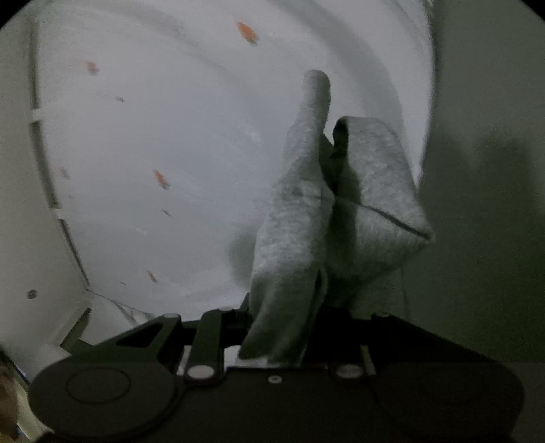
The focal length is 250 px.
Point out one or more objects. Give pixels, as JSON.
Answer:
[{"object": "dim plain wall", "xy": [494, 170]}]

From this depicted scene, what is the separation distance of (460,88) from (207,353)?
0.487m

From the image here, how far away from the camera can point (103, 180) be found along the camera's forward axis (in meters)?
0.700

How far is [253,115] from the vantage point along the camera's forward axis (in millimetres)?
507

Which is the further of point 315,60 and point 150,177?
point 150,177

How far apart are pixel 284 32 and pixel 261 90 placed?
0.141 m

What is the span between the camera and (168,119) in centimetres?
54.9

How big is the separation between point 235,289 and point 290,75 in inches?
25.09

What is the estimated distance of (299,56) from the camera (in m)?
0.419

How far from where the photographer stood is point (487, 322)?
206 mm

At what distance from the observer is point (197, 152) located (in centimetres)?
58.0

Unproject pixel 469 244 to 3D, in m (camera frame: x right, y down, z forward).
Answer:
(0.258, 0.009, 0.270)

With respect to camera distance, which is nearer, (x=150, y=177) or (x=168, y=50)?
(x=168, y=50)

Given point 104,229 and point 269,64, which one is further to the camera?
point 104,229

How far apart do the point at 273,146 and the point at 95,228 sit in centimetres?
79.8

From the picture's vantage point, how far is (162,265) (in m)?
0.825

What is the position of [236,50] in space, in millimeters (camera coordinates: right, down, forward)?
(-89, -403, 434)

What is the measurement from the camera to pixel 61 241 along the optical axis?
87.8cm
